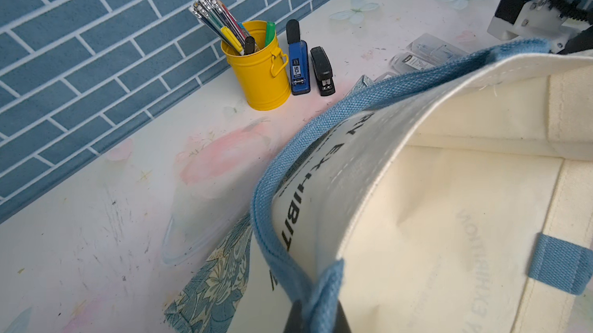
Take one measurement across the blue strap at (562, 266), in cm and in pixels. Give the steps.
True size ≈ 3.5 cm
Opposite edges: (555, 287), (571, 242)
Size in the image = √((571 − 555)² + (287 − 242)²) = 48 px
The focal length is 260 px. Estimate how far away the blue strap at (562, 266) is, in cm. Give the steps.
Distance from the camera = focal length × true size ÷ size in the image = 260 × 3.5 ÷ 48 = 19.0 cm
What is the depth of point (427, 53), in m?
0.532
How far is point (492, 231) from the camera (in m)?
0.218
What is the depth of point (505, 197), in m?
0.218
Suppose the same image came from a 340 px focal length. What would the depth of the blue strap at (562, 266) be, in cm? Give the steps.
Distance from the camera = focal length × true size ÷ size in the image = 340 × 3.5 ÷ 48 = 24.8 cm
